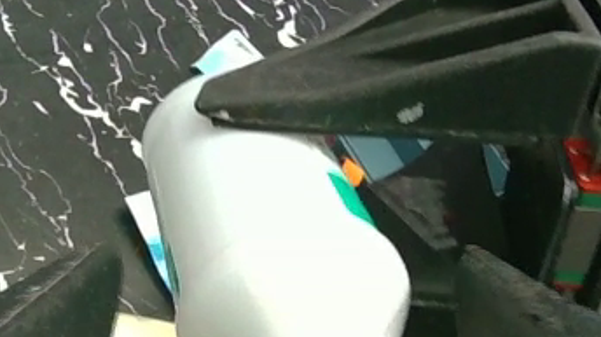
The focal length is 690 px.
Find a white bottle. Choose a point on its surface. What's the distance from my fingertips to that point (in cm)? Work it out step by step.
Where the fingertips would meet: pixel (282, 264), depth ≈ 14.9 cm
White bottle: pixel (290, 287), depth ≈ 11.2 cm
Forward = object depth - fingertip depth = 11.2 - 14.9 = -3.7 cm
Right of the fingertips ≈ 0.2 cm
Down from the fingertips ≈ -0.1 cm
Total distance = √(forward² + right² + down²) = √((-3.7)² + 0.2² + (-0.1)²) = 3.7 cm
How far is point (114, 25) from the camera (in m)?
0.45
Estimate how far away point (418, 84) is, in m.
0.14
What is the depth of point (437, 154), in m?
0.21
